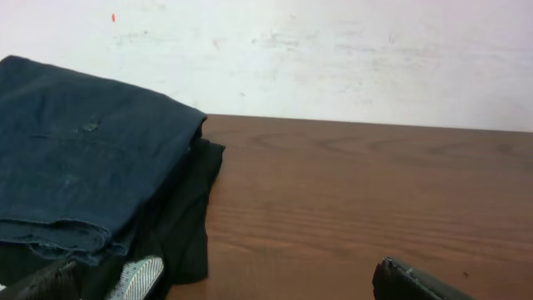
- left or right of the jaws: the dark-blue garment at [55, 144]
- Pretty sure it's left.
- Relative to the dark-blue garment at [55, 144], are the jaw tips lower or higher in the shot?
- The jaw tips are lower in the shot.
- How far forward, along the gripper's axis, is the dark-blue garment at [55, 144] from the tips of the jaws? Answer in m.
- Something like 0.181 m.
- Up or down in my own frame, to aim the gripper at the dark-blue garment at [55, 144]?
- The gripper should go down.
